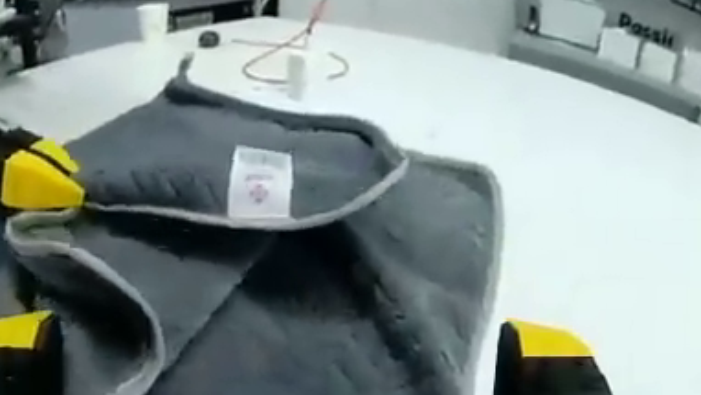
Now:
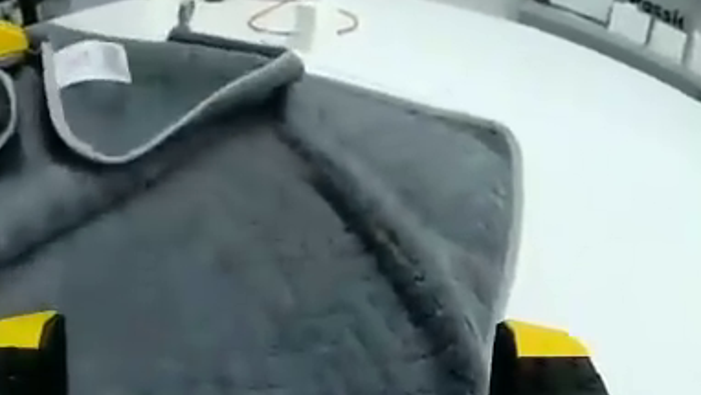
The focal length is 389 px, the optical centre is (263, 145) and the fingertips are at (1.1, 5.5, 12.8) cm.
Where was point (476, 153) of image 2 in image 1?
[457, 195]
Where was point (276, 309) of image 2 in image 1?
[267, 347]
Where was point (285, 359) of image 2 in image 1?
[276, 390]
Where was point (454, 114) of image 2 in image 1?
[437, 159]
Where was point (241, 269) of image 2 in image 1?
[234, 311]
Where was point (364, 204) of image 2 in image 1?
[348, 250]
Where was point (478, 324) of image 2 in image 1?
[454, 356]
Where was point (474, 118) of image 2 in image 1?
[456, 161]
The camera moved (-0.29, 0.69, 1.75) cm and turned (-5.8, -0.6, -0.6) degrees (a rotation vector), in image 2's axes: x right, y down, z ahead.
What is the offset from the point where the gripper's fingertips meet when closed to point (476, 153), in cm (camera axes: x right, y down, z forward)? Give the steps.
Match in image 1: (457, 195)
Lens distortion: too large to triangulate
Estimated depth ≈ 24.8 cm
Right of the camera ≈ 15.2 cm
Down from the camera ≈ 0.5 cm
Offset = (right, down, depth) − fingertips = (15.2, 0.5, 24.8) − (1.1, 5.5, 12.8) = (14.1, -5.0, 12.0) cm
Between the fingers? no
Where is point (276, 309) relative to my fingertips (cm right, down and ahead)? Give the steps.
Match in image 1: (267, 347)
Lens distortion: too large to triangulate
Estimated depth ≈ 15.3 cm
Right of the camera ≈ 0.5 cm
Down from the camera ≈ 6.9 cm
Offset = (right, down, depth) − fingertips = (0.5, 6.9, 15.3) − (1.1, 5.5, 12.8) = (-0.6, 1.4, 2.5) cm
Between the fingers? no
